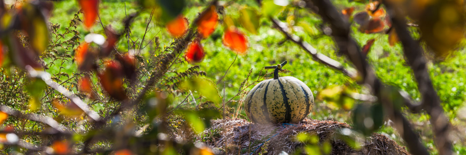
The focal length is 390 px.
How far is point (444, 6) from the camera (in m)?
0.49
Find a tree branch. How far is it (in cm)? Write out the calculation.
Location: (64, 92)
Opposite edges: (27, 65), (99, 118)
Apparent span = sqrt((99 - 27)**2 + (118 - 65)**2) = 89 px
Physical span ~ 17.9 cm
Distance from the camera = focal length * physical span / apparent span = 390 * 17.9 / 89 = 78.4 cm
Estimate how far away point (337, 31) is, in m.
0.54
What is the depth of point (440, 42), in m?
0.51
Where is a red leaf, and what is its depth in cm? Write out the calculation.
Location: (113, 80)
Opposite edges: (108, 61), (118, 100)
Apparent span = sqrt((118 - 108)**2 + (100 - 61)**2) = 40 px
Physical span ~ 7.1 cm
Distance from the camera = focal length * physical span / apparent span = 390 * 7.1 / 40 = 69.2 cm
